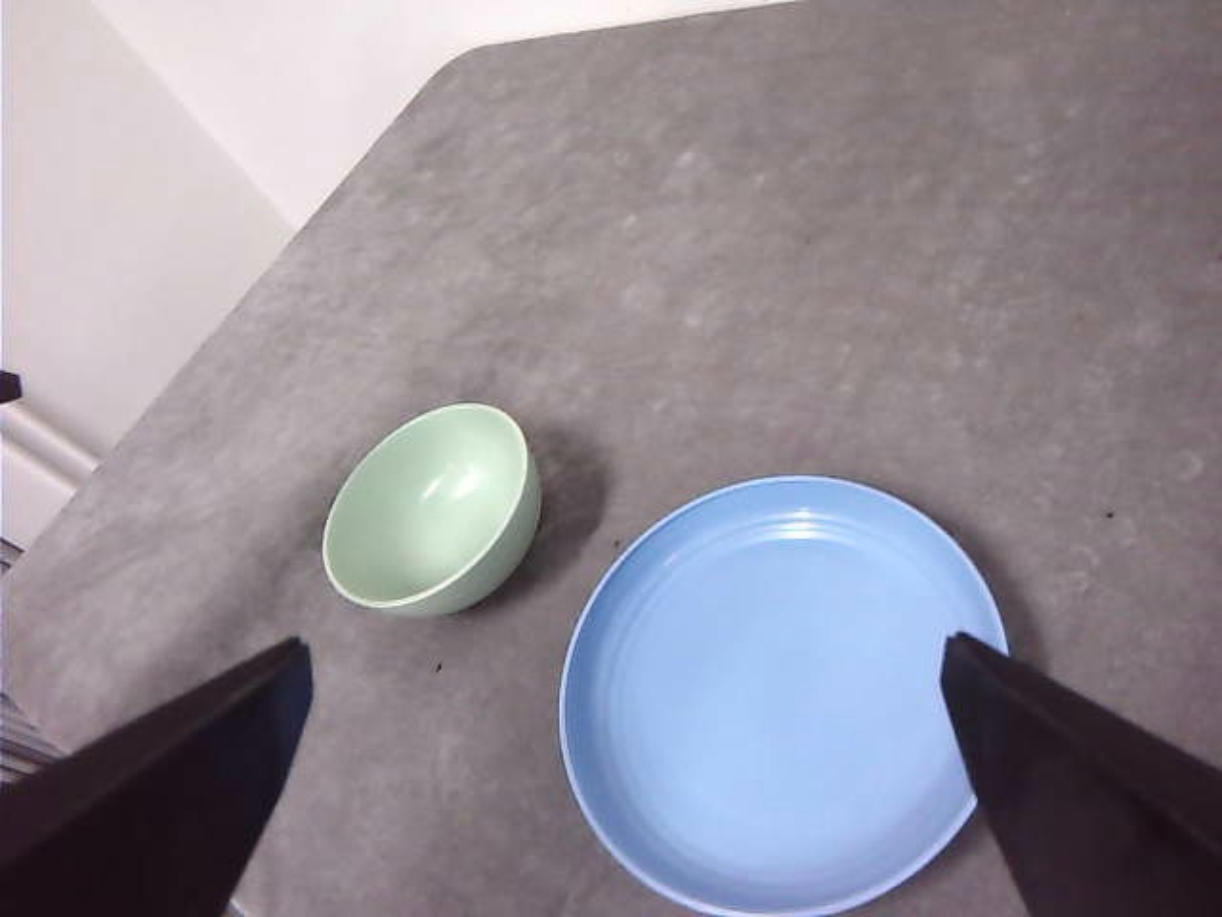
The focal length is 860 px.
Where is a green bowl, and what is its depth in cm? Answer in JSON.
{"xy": [434, 516], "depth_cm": 55.8}
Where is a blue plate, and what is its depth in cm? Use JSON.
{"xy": [760, 755], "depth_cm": 37.8}
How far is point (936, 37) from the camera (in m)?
0.64
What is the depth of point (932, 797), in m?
0.34
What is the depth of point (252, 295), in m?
0.86
